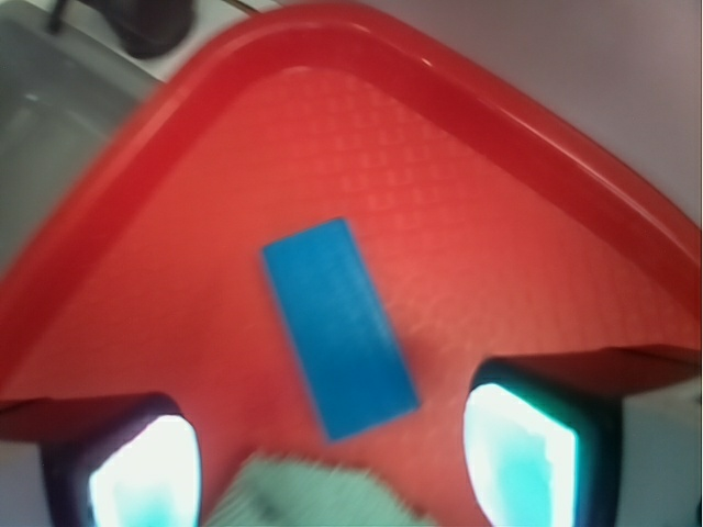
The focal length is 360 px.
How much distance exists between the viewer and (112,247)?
0.120 m

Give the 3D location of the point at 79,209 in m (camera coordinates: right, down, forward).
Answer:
(-0.080, -0.019, 0.110)

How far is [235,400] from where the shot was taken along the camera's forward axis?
114mm

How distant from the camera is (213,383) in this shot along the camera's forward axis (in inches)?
4.52

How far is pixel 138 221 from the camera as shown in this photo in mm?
121

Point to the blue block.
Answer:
(339, 323)

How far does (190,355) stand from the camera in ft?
0.381

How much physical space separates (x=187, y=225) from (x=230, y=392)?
0.187ft

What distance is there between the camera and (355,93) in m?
0.128

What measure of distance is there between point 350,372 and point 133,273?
3.11 inches

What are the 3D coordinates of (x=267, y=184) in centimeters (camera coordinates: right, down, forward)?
(-2.3, -2.9, 12.4)

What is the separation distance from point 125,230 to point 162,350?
0.043 metres

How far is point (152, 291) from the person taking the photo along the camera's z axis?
11.9 centimetres

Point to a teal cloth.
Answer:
(307, 495)

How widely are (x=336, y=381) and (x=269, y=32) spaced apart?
12.0cm

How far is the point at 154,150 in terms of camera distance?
0.117 m
